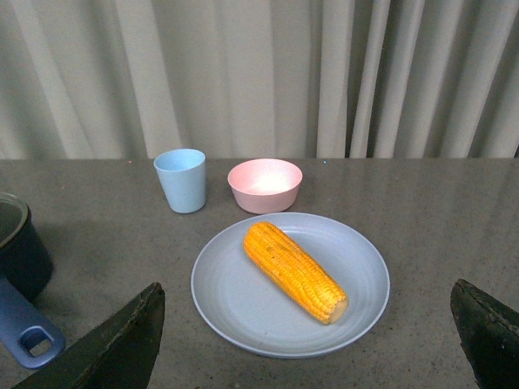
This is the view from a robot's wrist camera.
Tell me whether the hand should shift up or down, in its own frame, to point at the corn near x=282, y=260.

down

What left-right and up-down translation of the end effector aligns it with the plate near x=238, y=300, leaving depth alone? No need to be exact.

left: 2 in and down: 8 in

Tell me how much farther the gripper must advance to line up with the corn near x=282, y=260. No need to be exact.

about 9 in

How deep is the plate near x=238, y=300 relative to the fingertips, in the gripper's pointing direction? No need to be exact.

about 8 in

